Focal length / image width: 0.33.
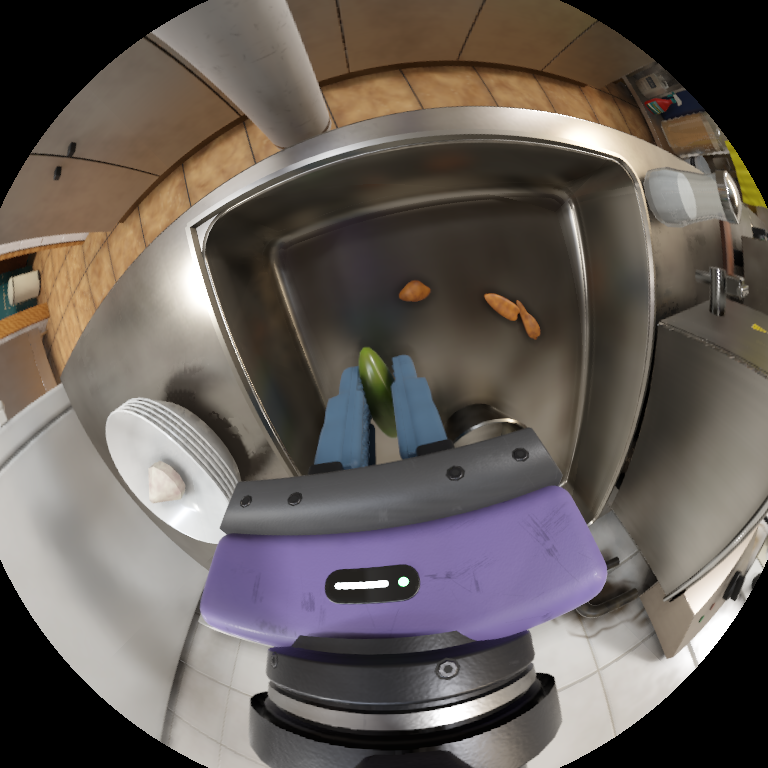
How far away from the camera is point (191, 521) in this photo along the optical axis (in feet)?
0.686

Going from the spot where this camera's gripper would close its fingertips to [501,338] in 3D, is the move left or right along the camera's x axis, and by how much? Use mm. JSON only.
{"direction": "right", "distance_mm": 91}

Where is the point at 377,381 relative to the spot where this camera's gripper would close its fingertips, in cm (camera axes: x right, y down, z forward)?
(-0.2, 0.0, -1.8)

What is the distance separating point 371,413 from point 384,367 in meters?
0.027

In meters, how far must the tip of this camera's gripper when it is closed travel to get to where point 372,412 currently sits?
0.021

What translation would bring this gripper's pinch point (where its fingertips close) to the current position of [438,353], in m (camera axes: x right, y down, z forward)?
(0.041, -0.021, 0.028)

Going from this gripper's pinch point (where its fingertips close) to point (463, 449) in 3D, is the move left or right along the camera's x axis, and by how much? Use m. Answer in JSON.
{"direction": "right", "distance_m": 0.023}

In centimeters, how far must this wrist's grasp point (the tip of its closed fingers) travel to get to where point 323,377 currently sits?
5.6

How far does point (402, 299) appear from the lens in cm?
16.1

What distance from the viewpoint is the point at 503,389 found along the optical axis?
0.194 metres

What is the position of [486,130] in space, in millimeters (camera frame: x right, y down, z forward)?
(45, -112, 65)

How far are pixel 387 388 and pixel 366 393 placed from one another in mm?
12

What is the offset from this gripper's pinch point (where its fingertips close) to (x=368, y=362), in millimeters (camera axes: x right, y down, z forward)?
(-6, -10, -18)

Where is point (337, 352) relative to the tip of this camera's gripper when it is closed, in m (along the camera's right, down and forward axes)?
(-0.032, -0.021, 0.027)

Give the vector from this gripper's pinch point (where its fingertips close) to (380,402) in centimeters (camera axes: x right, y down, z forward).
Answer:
(0.0, 1.2, -1.4)

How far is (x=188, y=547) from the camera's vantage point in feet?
1.116

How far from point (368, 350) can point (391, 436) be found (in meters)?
0.054

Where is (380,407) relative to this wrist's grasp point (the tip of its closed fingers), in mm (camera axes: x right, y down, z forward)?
(0, 15, -13)

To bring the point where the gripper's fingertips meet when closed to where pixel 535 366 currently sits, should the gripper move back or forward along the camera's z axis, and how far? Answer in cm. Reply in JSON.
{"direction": "forward", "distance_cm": 3.3}

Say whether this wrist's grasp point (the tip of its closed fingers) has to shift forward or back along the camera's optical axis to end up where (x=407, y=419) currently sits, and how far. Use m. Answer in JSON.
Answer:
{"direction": "back", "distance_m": 0.057}
